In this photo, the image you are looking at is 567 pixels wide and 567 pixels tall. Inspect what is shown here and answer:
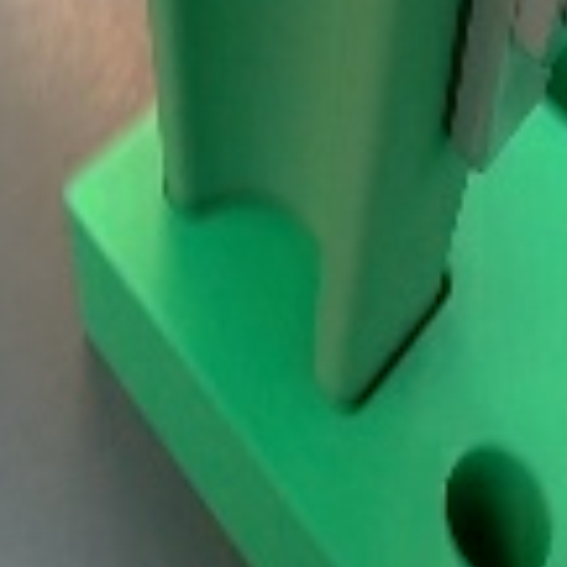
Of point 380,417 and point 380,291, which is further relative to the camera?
point 380,417

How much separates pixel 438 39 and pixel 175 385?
0.098 metres

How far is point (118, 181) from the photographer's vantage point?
0.192 meters

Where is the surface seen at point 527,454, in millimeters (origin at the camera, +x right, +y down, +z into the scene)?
(51, 27, 175)

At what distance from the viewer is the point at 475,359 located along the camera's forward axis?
0.598 feet

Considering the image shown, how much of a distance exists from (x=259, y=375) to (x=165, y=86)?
5.0 centimetres

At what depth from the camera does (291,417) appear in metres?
0.174

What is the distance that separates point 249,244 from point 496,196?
0.203 ft

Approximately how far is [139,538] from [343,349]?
0.081 m

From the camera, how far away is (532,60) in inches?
4.93

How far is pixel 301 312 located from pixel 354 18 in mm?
79

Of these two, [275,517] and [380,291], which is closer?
[380,291]

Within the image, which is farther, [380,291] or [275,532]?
[275,532]

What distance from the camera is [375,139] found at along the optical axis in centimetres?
12.1

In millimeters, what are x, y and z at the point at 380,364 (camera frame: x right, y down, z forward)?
(21, 12, 175)

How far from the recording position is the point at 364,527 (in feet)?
0.546

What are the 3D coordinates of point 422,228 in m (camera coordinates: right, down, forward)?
(0.025, -0.008, 0.149)

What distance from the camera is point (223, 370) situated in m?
0.176

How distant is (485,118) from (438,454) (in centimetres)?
6.6

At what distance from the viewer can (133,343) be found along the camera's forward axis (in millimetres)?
201

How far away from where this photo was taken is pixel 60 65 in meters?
0.267
